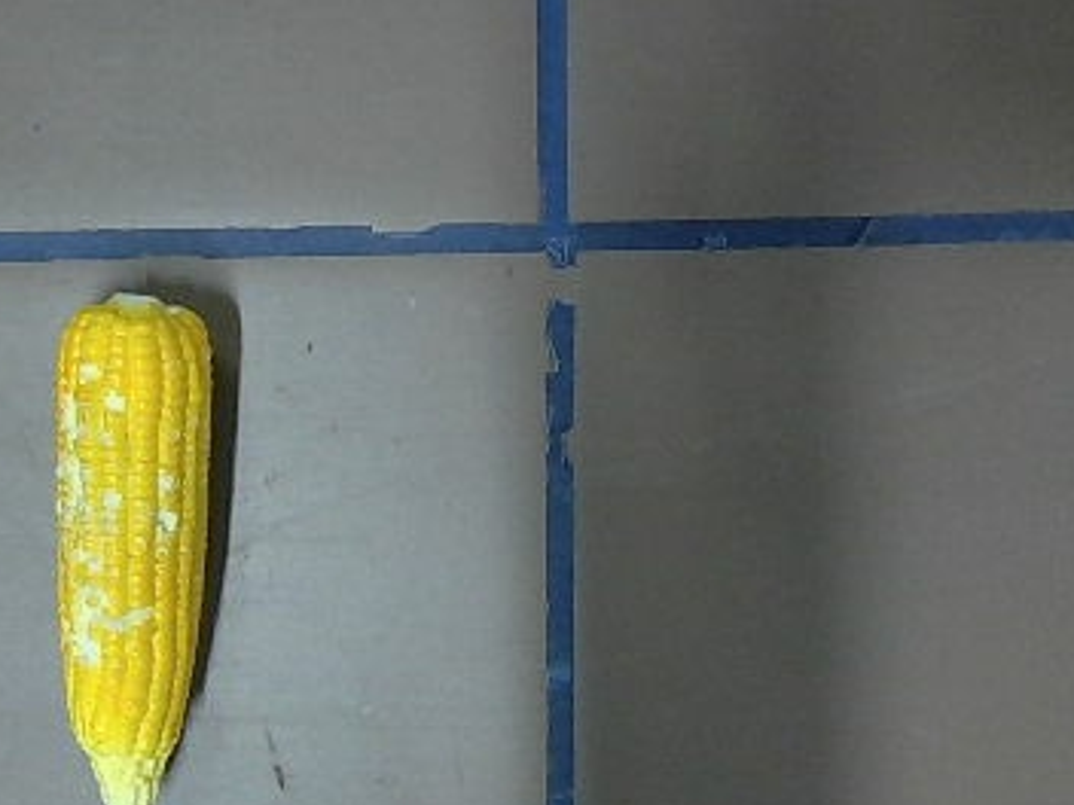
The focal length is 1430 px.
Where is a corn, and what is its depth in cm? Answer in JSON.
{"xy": [129, 385], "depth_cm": 44.2}
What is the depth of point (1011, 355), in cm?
47.8
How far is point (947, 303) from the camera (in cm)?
47.4
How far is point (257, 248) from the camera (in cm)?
47.3
